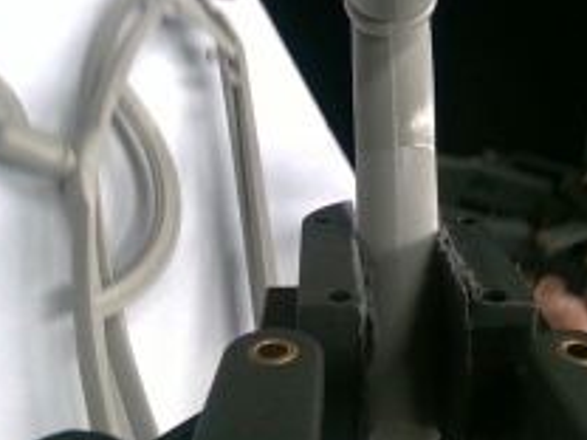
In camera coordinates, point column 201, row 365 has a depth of 11in.
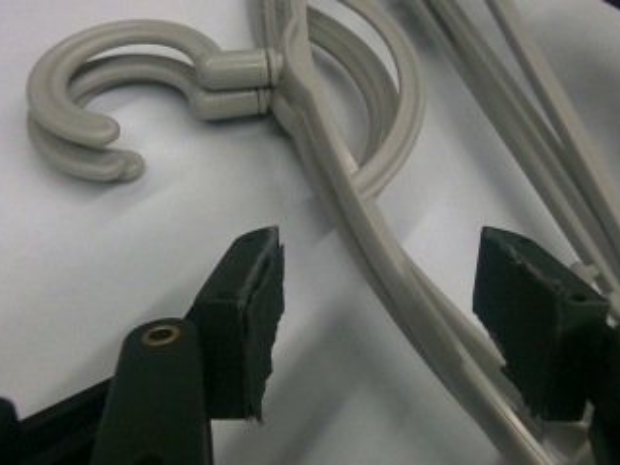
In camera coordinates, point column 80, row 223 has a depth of 6in.
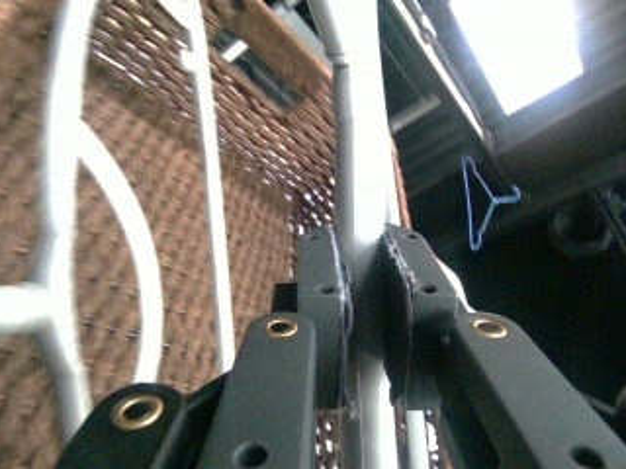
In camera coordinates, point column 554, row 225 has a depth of 62in.
